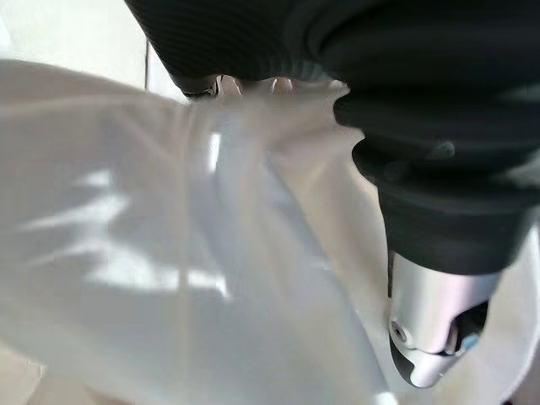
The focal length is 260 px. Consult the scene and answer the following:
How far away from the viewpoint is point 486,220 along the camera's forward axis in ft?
0.151

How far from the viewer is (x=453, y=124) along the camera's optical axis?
0.041 m

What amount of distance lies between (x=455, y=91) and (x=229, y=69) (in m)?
0.064

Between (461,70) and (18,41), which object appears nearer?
(461,70)

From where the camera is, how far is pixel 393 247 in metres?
0.062

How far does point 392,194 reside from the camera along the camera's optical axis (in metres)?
0.054

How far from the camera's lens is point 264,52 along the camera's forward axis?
0.217ft

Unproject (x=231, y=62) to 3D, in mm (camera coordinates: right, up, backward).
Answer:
(-14, 46, -77)

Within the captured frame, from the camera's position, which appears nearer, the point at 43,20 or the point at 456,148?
the point at 456,148

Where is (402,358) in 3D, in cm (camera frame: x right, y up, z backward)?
(3.4, -3.9, -7.6)

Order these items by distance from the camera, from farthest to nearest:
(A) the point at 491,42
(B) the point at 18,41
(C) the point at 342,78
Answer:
(B) the point at 18,41, (C) the point at 342,78, (A) the point at 491,42

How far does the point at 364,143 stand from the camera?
0.198 feet

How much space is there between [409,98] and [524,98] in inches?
0.59

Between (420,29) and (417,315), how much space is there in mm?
57

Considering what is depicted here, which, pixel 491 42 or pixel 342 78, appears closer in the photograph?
pixel 491 42

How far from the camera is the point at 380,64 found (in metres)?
0.046

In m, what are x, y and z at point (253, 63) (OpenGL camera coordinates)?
(-0.007, 0.042, -0.072)

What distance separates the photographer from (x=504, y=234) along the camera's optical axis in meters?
0.047

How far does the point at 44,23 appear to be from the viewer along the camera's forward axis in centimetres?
43.2

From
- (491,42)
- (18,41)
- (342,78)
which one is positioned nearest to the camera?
(491,42)

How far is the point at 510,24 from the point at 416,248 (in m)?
0.038
